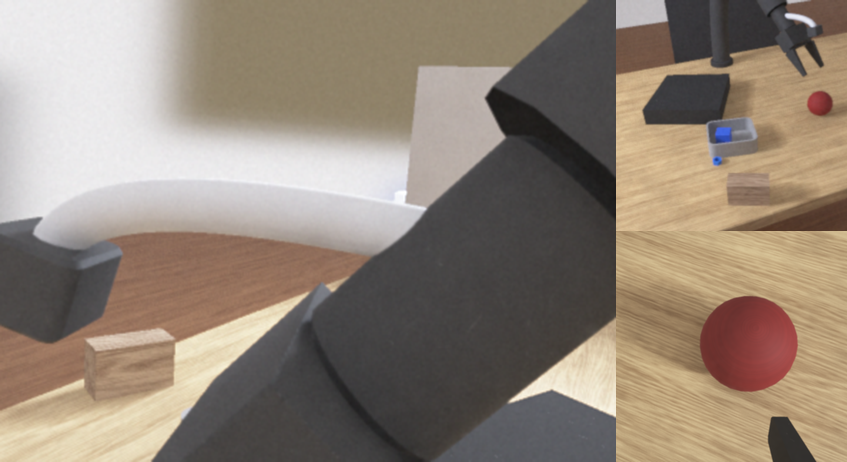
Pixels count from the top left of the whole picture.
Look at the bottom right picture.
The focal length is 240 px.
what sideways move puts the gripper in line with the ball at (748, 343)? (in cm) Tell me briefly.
I'd say 3.5 cm right.
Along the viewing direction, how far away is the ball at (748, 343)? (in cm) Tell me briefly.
Around 13.8 cm.
